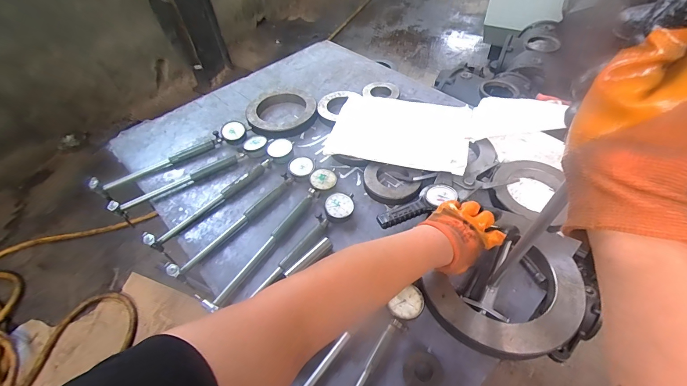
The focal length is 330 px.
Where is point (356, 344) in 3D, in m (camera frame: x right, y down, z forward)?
(0.019, 0.219, 0.471)

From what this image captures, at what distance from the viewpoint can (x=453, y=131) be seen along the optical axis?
70.3 cm

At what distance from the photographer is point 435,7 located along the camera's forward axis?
225.3 cm

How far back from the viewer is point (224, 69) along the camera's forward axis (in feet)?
6.458

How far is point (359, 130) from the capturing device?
0.732 metres

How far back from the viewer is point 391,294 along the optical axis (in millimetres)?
359

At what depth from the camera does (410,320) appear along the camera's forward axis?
0.479 metres

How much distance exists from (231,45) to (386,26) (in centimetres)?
99.5

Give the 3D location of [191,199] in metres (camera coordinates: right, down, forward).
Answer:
(-0.318, 0.014, 0.680)

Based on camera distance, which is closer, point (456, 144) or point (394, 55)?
point (456, 144)

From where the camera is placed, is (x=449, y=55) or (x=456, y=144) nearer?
(x=456, y=144)

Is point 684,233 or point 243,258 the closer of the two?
point 684,233

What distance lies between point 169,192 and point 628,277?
0.740 metres

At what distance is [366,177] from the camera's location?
65.2 centimetres

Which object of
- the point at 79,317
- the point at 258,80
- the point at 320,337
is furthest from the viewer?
the point at 79,317

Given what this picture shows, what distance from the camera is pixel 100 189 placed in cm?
68.8

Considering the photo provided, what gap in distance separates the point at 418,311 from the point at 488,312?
3.91 inches

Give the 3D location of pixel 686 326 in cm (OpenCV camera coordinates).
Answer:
(17.8, 6.9, 17.0)

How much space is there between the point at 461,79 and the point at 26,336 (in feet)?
5.035

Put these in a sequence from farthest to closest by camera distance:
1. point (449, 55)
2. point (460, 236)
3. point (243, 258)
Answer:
point (449, 55) > point (243, 258) > point (460, 236)

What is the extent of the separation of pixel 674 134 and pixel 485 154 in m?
0.512

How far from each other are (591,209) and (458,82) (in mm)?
746

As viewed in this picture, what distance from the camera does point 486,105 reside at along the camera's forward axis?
2.341 feet
